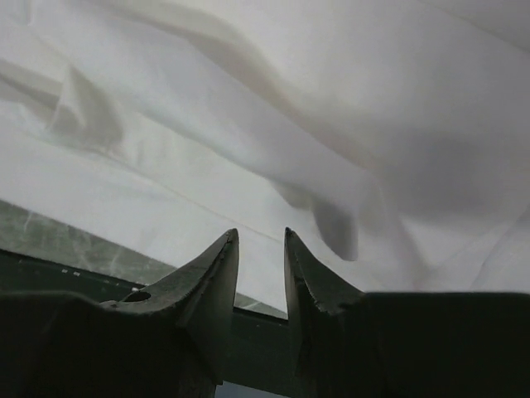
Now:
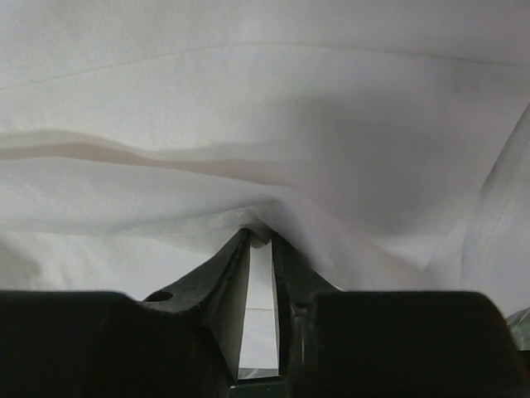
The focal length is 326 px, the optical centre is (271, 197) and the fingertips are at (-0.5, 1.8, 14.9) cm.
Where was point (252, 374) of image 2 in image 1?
[251, 305]
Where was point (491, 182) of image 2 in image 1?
out of view
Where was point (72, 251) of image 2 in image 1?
[157, 134]
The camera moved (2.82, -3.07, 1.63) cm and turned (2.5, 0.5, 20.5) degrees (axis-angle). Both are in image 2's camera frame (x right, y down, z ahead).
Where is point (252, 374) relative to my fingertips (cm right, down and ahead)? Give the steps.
Same point in image 1: (251, 305)
Lens distortion: small
With the camera's turn undone = (251, 305) rotated by (-2.5, -0.5, -20.5) degrees = (290, 321)
Shift in y = 321 − 374 = -53 px
Pixels from centre = 321 − 197 = 124 px
Depth = (focal length × move down − pixels from centre × move ahead) / shift = (326 × (-3.07) − 124 × 1.63) / (-53) = (-1000.82 − 202.12) / (-53) = -1202.94 / (-53) = 22.7 cm
Right of the camera ≈ -1.4 cm
Down from the camera ≈ 12.5 cm
From the fingertips = (right, down, depth) − fingertips = (-1.4, 12.5, 22.7) − (-0.5, 1.8, 14.9) = (-0.9, 10.7, 7.8) cm
If I closed now, would that point be between the fingertips? no
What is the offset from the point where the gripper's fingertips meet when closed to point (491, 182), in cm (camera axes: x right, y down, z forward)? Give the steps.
Same point in image 1: out of view, so can't triangulate
Estimated depth ≈ 13.7 cm
Right of the camera = (x − centre x) × depth / focal length = (491 − 271) × 13.7 / 326 = 9.2 cm
Down from the camera = (y − centre y) × depth / focal length = (182 − 197) × 13.7 / 326 = -0.6 cm
From the fingertips = (right, down, depth) − fingertips = (9.2, -0.6, 13.7) − (-0.5, 1.8, 14.9) = (9.7, -2.4, -1.2) cm
If I closed now, would that point be between the fingertips? no
